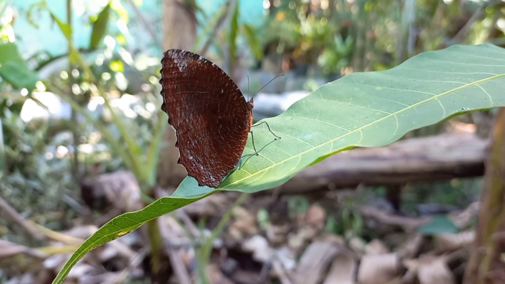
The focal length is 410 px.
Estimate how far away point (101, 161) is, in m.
0.838
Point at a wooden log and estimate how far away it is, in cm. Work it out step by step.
Position in the image: (395, 163)
Endpoints: (277, 188), (486, 150)
Size in the image = √((486 - 277)² + (188 - 150)²) = 212 px
True size ≈ 40.0 cm
Distance from the camera = focal length · true size / size in the image = 410 · 40.0 / 212 = 77.4 cm
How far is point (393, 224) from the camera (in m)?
0.775
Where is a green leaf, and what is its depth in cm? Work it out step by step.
Position in the image: (438, 226)
Endpoints: (417, 228), (457, 226)
Size in the image = √((457 - 417)² + (228 - 226)²) = 40 px
True size ≈ 6.0 cm
Distance from the camera = focal length · true size / size in the image = 410 · 6.0 / 40 = 61.5 cm
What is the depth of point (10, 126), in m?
0.573
